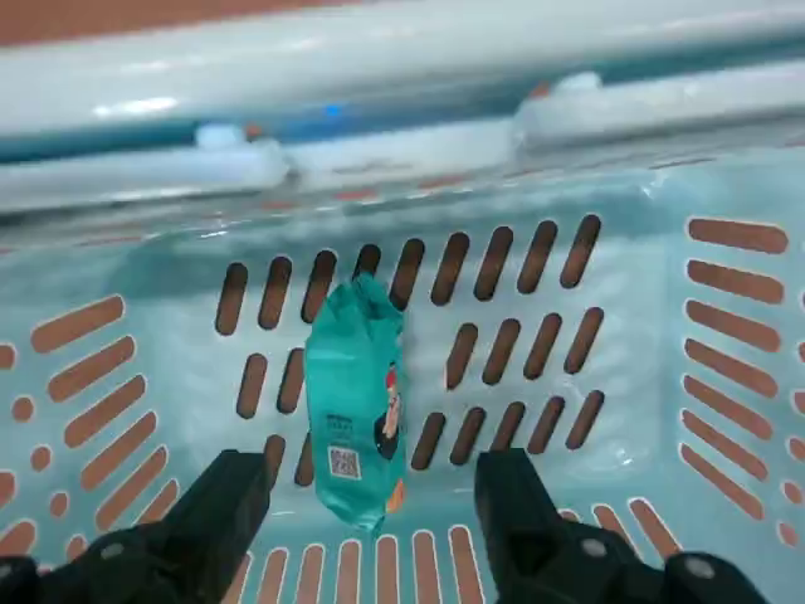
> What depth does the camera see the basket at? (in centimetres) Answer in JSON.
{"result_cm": 22.5}
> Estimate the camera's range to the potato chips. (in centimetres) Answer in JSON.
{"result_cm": 21.0}
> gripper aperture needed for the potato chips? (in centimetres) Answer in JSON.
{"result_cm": 4.0}
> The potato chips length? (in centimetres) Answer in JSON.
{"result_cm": 11.5}
